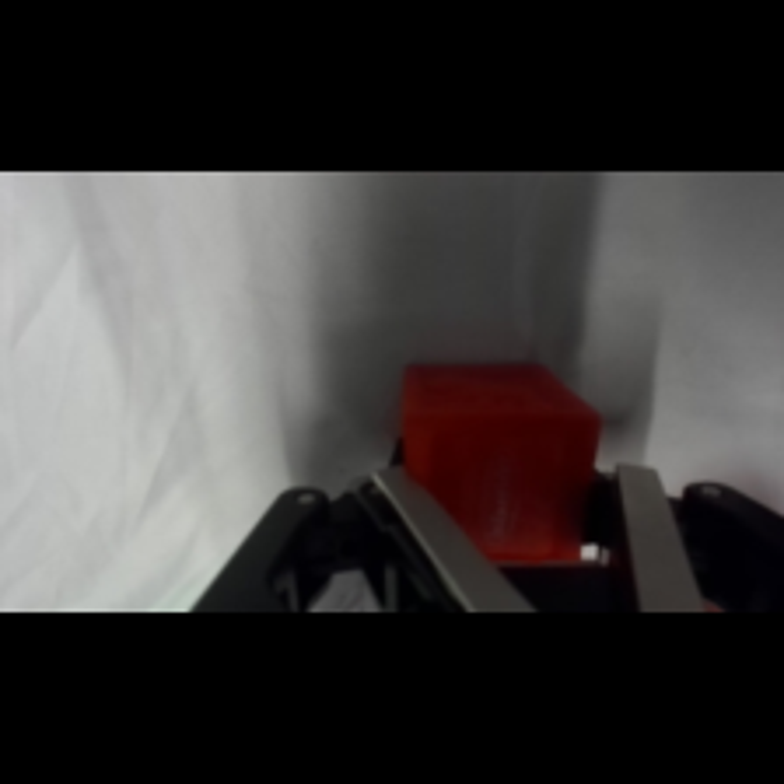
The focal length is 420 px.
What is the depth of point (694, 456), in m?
0.174
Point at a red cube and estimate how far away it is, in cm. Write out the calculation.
Pixel: (509, 453)
Opposite edges: (407, 463), (593, 463)
Span in the image = 593 - 407 = 186 px
True span ~ 5.1 cm
Distance from the camera = focal length * true span / span in the image = 420 * 5.1 / 186 = 11.5 cm
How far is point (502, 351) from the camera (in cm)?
16.3
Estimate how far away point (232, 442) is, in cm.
17.8
